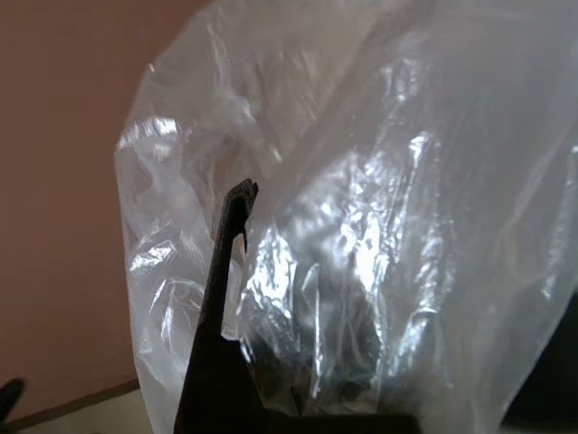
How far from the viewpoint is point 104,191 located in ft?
2.340

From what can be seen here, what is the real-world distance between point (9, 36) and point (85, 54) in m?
0.104

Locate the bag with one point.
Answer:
(376,171)

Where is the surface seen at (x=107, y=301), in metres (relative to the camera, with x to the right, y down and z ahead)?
(-0.304, 0.142, 0.730)

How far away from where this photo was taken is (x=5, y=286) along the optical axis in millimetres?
642

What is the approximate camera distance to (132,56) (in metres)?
0.685

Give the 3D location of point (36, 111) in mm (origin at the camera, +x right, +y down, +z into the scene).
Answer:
(-362, -151, 610)

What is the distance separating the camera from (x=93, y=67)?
2.123ft

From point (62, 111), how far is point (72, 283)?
27.6cm

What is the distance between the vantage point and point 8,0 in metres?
0.550

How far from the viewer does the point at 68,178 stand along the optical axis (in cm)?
66.9

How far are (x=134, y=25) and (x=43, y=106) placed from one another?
187mm

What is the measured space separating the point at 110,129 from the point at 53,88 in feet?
0.345

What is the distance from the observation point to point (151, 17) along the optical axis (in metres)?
0.687

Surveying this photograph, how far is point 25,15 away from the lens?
56.8cm
